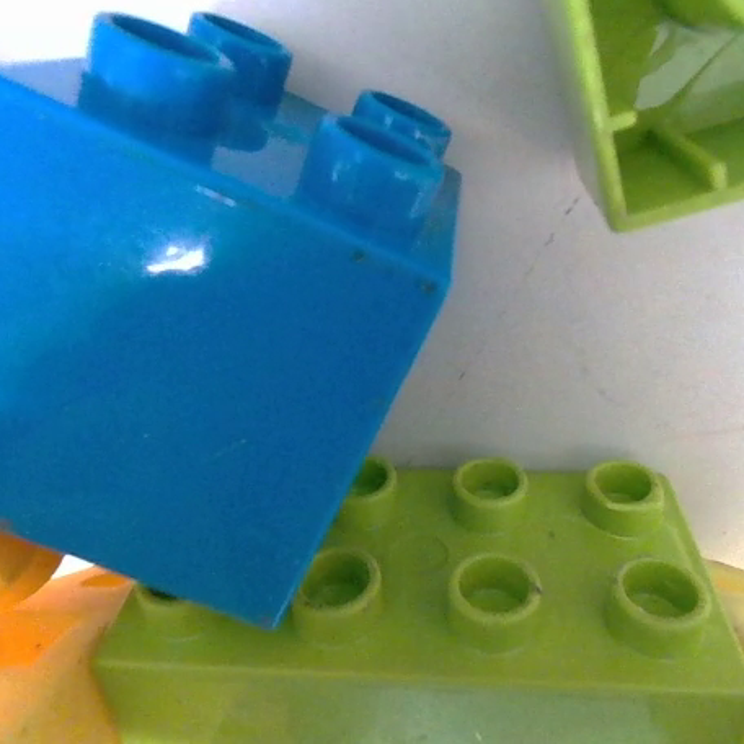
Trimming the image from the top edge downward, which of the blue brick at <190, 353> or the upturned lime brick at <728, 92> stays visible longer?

the blue brick

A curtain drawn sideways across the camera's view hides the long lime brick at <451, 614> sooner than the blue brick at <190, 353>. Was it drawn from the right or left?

right

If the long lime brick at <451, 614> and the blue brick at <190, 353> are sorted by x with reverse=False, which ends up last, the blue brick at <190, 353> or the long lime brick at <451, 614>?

the long lime brick

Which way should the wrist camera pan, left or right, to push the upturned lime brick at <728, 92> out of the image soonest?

left

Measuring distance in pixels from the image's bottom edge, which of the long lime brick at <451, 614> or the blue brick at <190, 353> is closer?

the long lime brick

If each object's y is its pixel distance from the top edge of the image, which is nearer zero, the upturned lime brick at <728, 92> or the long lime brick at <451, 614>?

the upturned lime brick

